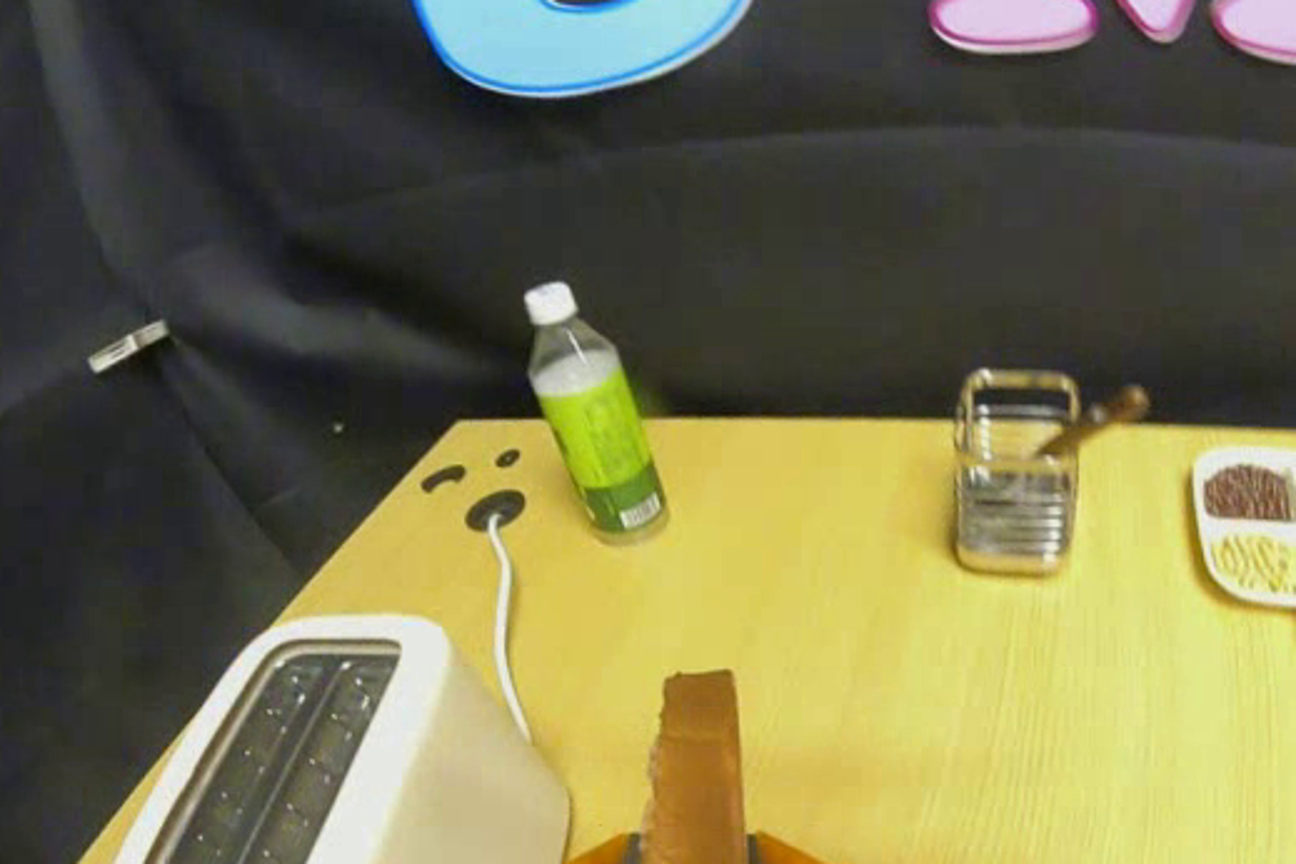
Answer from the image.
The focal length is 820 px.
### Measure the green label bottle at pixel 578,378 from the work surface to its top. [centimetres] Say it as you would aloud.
twenty-one centimetres

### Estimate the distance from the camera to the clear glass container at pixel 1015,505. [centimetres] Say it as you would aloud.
forty-nine centimetres

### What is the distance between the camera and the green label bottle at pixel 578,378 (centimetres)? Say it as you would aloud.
fifty-five centimetres

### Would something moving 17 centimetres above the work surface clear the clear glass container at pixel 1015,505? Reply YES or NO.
YES

